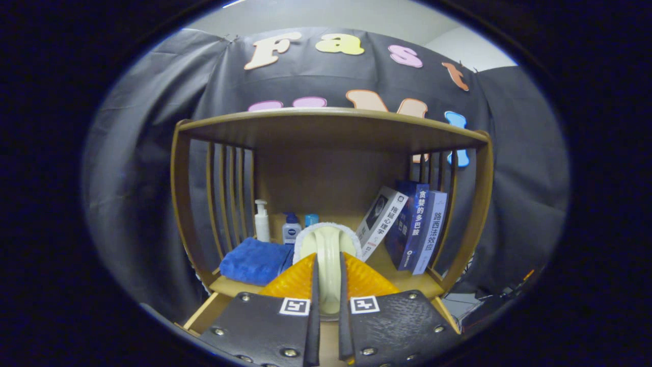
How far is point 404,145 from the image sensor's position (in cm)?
36.0

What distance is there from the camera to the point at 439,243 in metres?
0.324

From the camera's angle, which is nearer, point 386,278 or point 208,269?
point 208,269

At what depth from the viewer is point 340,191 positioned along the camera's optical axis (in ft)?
1.768

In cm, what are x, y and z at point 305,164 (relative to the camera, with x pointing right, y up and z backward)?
(-7.3, 9.5, -52.4)

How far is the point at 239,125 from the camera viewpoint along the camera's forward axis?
0.210m

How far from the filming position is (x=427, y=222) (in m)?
0.326

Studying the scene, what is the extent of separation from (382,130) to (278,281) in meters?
0.271

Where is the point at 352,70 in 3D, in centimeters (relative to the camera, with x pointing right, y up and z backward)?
(9.6, 56.0, -50.0)

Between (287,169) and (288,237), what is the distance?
9.68 inches

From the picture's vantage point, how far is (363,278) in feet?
0.314

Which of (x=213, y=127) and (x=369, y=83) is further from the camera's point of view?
(x=369, y=83)

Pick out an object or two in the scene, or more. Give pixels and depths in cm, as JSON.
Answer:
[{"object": "small blue-capped bottle", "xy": [291, 228], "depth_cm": 47.6}, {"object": "brush", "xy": [328, 250], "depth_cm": 14.1}]

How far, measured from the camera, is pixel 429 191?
32.5 cm

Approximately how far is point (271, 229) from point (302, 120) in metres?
0.465

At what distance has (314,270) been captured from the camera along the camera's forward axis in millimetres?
111

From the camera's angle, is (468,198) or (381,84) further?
(468,198)

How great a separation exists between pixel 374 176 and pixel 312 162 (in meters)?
0.208
